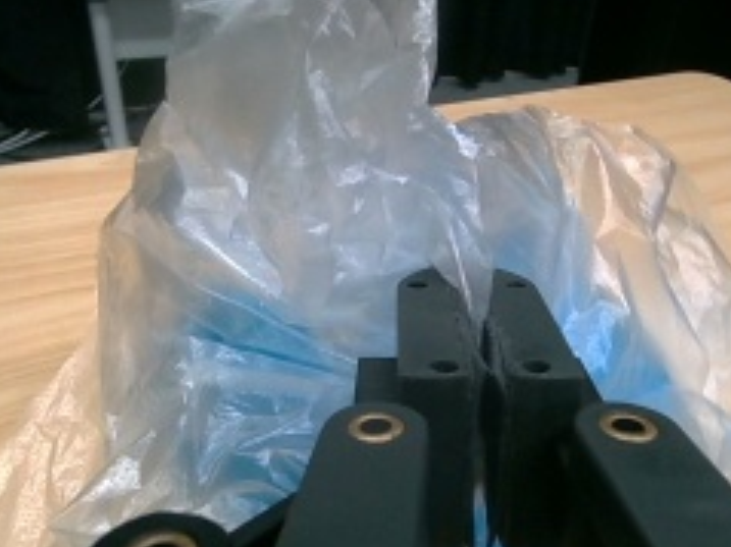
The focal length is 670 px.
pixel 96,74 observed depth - 1.70m
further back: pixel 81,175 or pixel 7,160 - Pixel 7,160
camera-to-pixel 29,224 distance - 0.31m
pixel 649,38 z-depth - 1.39m
